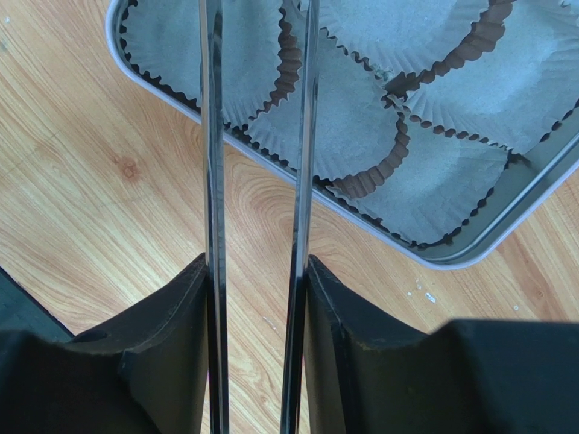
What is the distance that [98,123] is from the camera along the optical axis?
0.675 feet

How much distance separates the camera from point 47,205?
222mm

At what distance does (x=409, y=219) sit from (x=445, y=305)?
7.9 cm

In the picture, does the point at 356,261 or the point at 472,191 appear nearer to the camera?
the point at 472,191

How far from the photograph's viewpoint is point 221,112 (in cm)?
17.0

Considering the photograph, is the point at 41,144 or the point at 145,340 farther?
the point at 41,144

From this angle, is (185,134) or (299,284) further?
(185,134)

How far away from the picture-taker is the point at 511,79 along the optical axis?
0.182 metres

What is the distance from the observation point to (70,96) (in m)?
0.200

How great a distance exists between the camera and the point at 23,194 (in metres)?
0.220

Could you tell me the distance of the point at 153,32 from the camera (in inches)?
6.33

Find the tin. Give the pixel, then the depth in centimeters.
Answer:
[455, 258], 18.1 centimeters

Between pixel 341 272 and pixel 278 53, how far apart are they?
134 mm

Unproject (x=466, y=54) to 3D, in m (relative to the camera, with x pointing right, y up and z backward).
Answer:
(0.071, 0.066, -0.163)

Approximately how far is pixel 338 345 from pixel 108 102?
191mm

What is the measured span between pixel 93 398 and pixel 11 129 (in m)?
0.220

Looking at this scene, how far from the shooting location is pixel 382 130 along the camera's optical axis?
0.188 m

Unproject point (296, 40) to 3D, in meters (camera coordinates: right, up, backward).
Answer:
(0.003, 0.075, -0.166)
